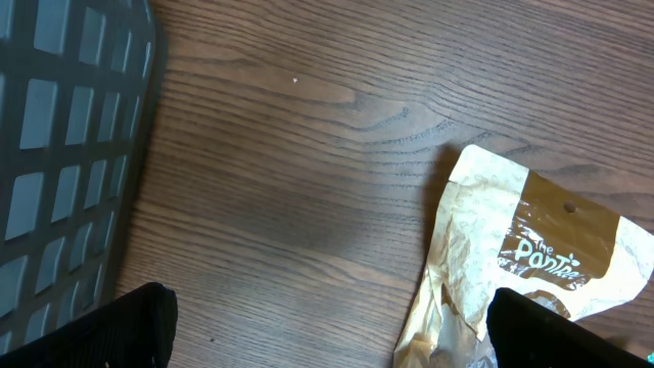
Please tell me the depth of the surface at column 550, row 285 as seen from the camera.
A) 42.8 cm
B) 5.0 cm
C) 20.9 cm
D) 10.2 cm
C
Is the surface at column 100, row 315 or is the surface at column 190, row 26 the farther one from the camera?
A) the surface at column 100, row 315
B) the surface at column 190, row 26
B
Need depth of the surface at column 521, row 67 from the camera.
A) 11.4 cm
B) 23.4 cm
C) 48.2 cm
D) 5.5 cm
B
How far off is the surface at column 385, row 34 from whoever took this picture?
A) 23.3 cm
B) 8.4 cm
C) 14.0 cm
A
